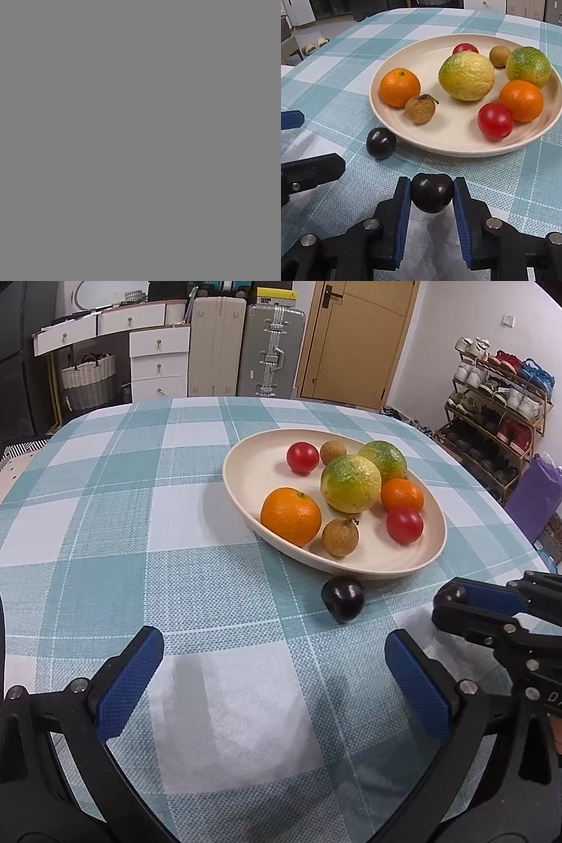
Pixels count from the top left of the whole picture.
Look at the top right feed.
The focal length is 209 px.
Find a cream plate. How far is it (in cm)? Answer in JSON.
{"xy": [455, 128], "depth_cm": 20.7}
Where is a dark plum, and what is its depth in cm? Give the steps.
Position in the image: (382, 143)
Endpoints: (368, 134), (393, 153)
Apparent span = √((393 − 368)² + (153 − 134)²) = 31 px
Real span ≈ 2.9 cm
Distance from the camera = focal length × real span / apparent span = 209 × 2.9 / 31 = 19.6 cm
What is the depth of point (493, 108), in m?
0.177
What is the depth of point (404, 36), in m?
0.388
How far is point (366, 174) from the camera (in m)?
0.186
